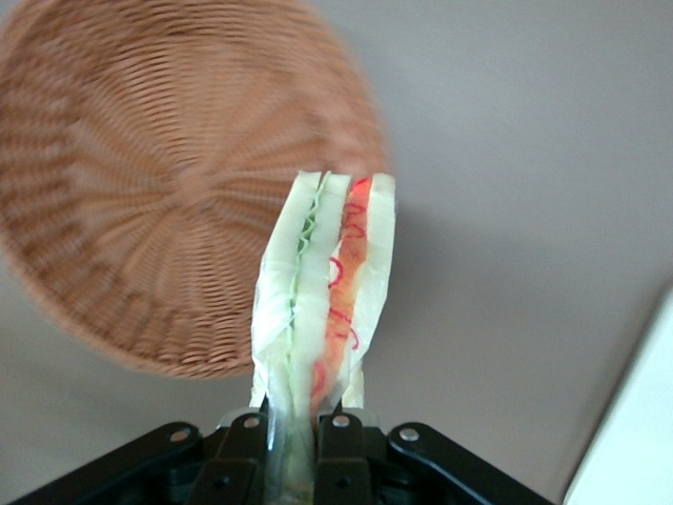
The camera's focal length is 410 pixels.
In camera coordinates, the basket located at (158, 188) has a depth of 33.1 cm.
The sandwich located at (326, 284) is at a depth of 14.9 cm.
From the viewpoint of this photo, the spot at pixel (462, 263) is 33.0 cm away.
